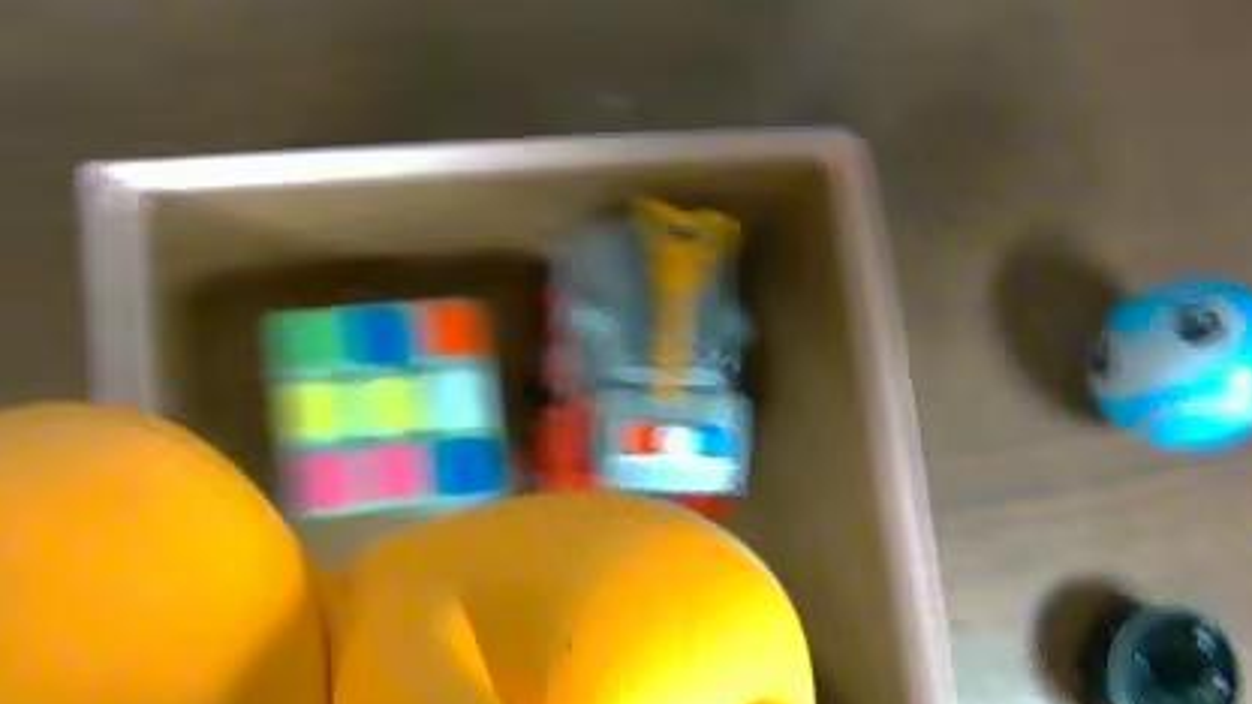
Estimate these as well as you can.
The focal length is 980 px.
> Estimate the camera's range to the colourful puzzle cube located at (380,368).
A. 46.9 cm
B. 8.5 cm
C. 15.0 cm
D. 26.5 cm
D
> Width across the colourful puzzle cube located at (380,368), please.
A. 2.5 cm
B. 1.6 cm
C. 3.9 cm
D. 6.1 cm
D
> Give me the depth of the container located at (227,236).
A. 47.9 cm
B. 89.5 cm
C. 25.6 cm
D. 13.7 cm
C
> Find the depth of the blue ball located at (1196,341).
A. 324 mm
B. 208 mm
A
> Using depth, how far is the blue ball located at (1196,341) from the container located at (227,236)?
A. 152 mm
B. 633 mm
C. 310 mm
C
